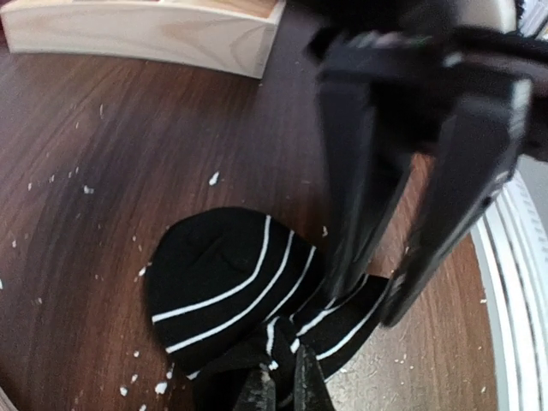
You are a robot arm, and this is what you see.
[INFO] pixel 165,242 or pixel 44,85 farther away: pixel 44,85
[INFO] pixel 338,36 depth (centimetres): 9.1
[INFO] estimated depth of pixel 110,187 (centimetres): 13.0
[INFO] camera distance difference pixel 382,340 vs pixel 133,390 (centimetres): 3.7
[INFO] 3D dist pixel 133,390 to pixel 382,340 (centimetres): 11.2
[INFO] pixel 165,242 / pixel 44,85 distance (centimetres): 17.8
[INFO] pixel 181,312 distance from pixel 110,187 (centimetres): 7.5
